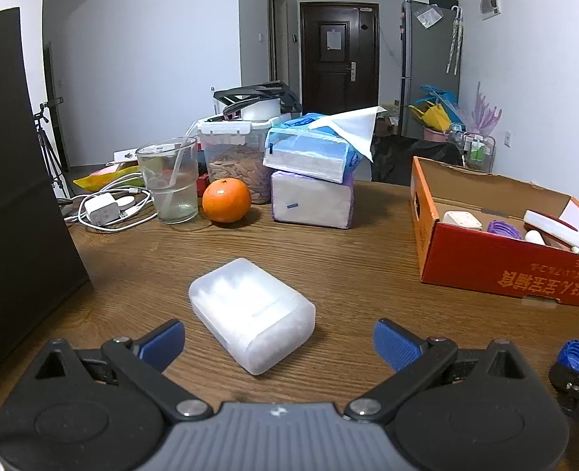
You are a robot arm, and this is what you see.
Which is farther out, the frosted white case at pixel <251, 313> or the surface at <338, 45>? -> surface at <338, 45>
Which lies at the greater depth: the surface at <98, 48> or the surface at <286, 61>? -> surface at <286, 61>
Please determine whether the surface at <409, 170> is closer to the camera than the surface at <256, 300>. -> no
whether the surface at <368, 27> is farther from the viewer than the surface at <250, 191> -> yes
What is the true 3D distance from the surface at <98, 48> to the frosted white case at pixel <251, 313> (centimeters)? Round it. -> 371
